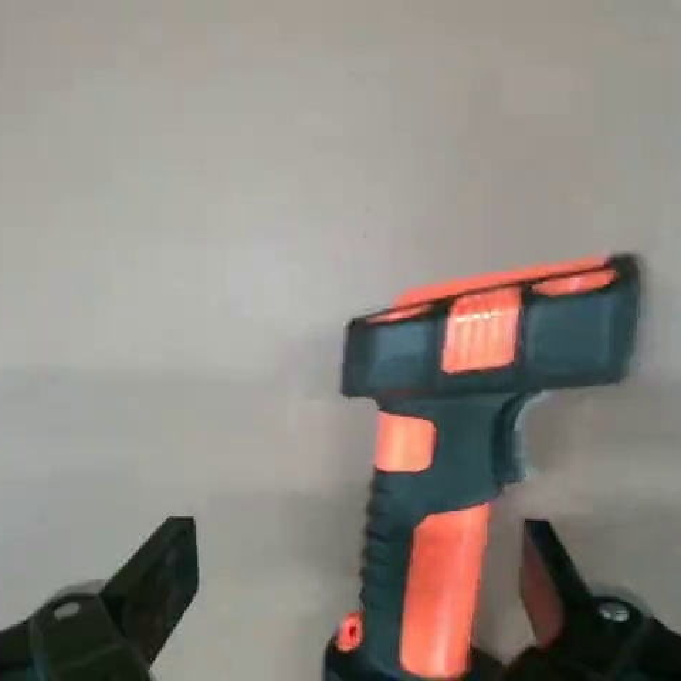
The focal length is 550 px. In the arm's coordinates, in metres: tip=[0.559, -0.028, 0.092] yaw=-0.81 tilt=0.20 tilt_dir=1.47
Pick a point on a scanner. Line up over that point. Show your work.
Scanner: at (481, 372)
Going straight down, the gripper lands at: (384, 494)
Offset right in the picture ≈ 0.034 m
Offset up in the picture ≈ 0.043 m
Picture right, in the arm's axes = (cos(yaw), sin(yaw)) = (cos(-0.81), sin(-0.81)) = (0.689, -0.724)
Picture up, in the arm's axes = (-sin(yaw), cos(yaw)) = (0.724, 0.689)
Move = offset right × picture right + offset up × picture up = 0.034 × (0.689, -0.724) + 0.043 × (0.724, 0.689) = (0.055, 0.005) m
Goal = tip + move = (0.559, -0.028) + (0.055, 0.005) = (0.614, -0.023) m
Length of the move = √(0.055² + 0.005²) = 0.055 m
Lined up already (within 0.02 m)? 0.055 ≥ 0.02, so no
